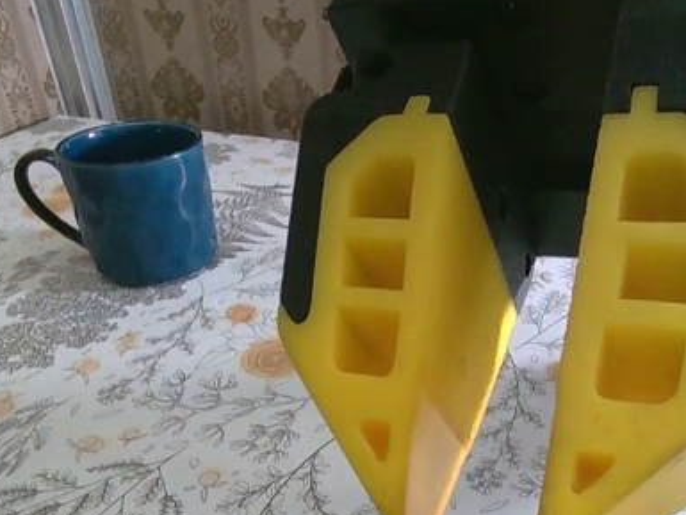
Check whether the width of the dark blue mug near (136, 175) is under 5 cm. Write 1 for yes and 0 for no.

0

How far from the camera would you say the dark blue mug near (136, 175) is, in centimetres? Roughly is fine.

41 cm

